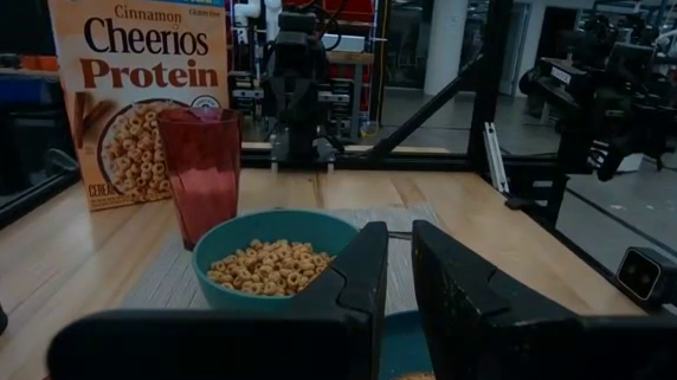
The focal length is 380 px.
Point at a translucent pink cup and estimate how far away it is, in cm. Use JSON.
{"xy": [200, 134], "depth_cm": 39.2}
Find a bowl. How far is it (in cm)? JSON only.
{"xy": [316, 229], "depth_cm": 40.9}
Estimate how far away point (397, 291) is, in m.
0.42
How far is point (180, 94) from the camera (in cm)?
55.5
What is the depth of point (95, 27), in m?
0.47
